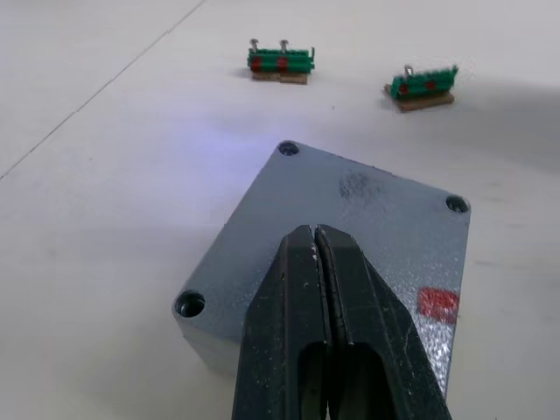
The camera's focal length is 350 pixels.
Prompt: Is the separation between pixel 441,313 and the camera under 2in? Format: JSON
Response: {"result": false}

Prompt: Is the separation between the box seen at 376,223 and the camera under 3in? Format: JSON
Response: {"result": false}

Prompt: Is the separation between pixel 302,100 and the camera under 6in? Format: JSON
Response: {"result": false}

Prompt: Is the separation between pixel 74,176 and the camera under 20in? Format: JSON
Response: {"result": true}

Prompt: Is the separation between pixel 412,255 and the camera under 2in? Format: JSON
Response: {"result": false}

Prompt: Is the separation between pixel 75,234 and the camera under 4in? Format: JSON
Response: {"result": false}

